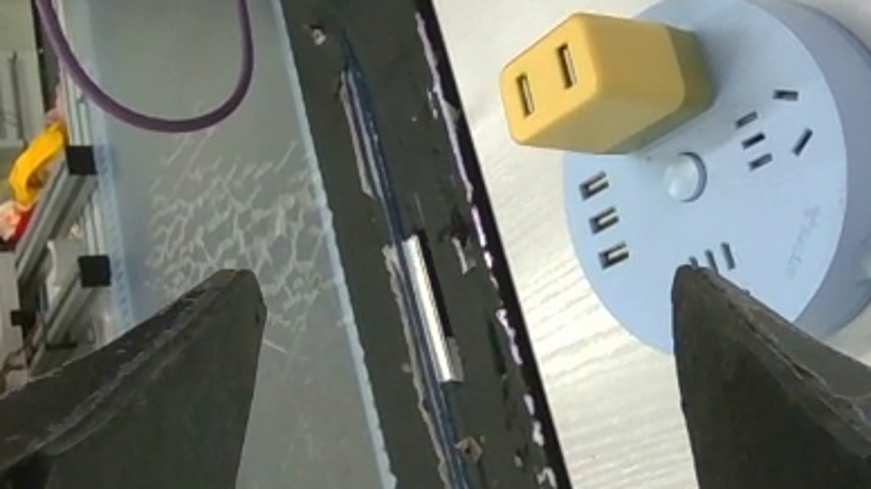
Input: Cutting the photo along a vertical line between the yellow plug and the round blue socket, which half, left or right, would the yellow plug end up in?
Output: left
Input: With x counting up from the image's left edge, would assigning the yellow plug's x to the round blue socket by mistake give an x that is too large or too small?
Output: too small
